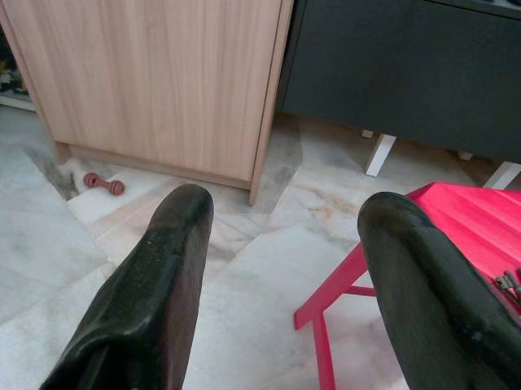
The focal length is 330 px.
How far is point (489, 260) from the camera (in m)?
0.327
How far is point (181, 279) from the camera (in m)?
0.066
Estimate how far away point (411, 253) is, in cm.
7.2
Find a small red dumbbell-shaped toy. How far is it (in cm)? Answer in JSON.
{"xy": [93, 180], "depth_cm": 87.9}
